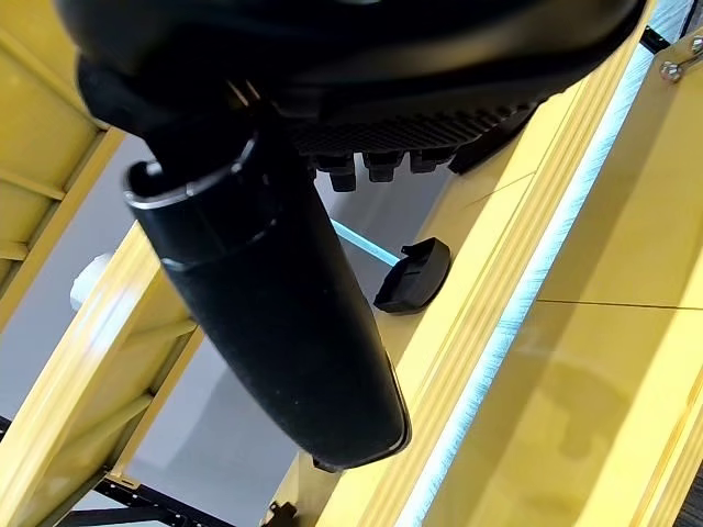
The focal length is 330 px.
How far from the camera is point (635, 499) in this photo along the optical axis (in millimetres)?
471

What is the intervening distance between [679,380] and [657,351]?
63 mm

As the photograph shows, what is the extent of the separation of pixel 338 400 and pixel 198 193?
0.151ft

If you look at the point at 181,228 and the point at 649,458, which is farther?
the point at 649,458

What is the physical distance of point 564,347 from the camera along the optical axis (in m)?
0.74

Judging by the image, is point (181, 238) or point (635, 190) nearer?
point (181, 238)

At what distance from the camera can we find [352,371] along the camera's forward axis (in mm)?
65

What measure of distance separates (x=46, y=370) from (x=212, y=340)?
44.3cm

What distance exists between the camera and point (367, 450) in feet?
0.26

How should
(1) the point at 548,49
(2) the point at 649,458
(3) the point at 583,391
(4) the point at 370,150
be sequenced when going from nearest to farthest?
1. (1) the point at 548,49
2. (4) the point at 370,150
3. (2) the point at 649,458
4. (3) the point at 583,391

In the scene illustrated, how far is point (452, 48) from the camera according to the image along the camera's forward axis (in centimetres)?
4.0

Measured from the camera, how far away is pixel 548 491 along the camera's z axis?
23.47 inches

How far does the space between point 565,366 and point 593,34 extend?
82.7 cm

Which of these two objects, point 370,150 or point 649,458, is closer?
point 370,150

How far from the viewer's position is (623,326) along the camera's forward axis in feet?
2.10

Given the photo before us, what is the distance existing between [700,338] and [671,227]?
25.9cm

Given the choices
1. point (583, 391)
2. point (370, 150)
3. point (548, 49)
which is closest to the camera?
point (548, 49)

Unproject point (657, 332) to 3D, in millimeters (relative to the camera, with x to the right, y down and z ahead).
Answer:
(534, 101, 574)

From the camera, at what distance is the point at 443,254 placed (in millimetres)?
546

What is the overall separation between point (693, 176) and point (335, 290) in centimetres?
94.5

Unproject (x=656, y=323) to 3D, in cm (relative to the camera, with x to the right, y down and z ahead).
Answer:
(54.0, 8.7, 58.3)

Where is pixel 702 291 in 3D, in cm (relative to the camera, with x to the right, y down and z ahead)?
(58.0, 2.9, 54.0)

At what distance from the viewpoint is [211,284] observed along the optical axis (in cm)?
5.1
